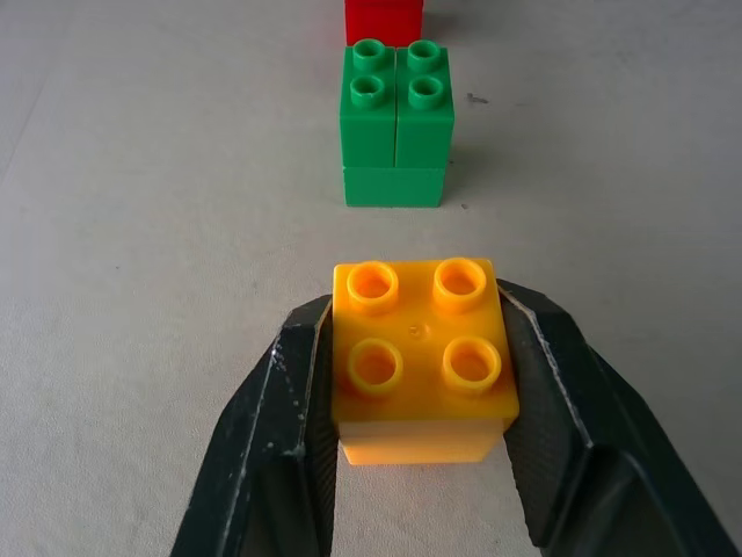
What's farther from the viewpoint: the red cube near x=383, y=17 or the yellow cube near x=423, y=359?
red cube
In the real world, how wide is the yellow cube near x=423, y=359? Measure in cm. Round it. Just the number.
3
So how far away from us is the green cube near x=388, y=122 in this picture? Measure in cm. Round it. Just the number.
12
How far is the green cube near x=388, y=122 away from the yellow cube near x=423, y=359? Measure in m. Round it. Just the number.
0.07
